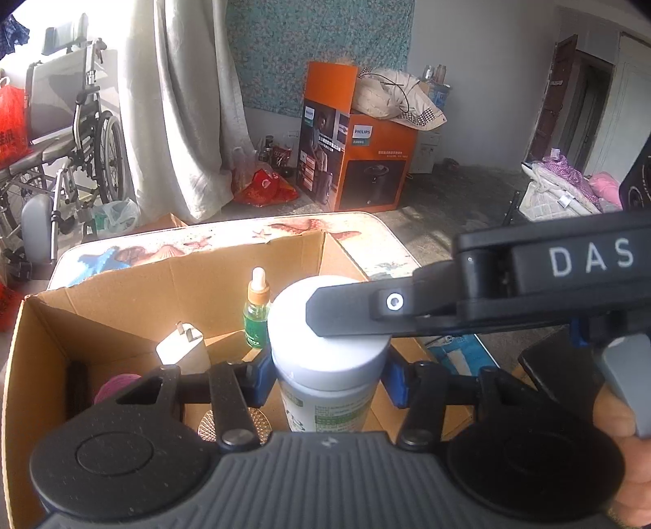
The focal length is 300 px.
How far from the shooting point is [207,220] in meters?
1.326

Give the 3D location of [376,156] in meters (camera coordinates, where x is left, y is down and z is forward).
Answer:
(-0.228, -0.571, 1.368)

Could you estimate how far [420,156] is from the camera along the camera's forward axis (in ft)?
7.107

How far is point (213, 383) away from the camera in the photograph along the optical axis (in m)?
0.087

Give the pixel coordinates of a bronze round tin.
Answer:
(260,424)

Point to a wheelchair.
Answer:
(65, 134)

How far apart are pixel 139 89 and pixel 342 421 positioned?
1224mm

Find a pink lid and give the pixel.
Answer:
(116, 385)

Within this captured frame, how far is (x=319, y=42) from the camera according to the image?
1.493 m

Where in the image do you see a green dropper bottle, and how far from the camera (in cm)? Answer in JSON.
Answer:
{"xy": [257, 313], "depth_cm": 28.3}

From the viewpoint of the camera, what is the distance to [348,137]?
1231 mm

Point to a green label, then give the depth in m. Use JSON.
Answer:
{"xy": [326, 403], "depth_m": 0.111}

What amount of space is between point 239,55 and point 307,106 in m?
0.560

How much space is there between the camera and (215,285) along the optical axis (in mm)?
289

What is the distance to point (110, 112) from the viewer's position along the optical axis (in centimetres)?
104.1

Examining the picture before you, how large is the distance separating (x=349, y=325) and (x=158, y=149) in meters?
1.252

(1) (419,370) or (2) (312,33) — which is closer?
(1) (419,370)

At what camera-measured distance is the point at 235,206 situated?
143.6 centimetres

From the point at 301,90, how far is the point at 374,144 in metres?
0.774

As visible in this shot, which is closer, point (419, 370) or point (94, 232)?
point (419, 370)

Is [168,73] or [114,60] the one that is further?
[114,60]

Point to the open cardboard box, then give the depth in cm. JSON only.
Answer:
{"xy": [122, 301], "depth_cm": 24.6}

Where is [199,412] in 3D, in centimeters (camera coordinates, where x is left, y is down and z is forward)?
(12.1, 12.7, 24.8)
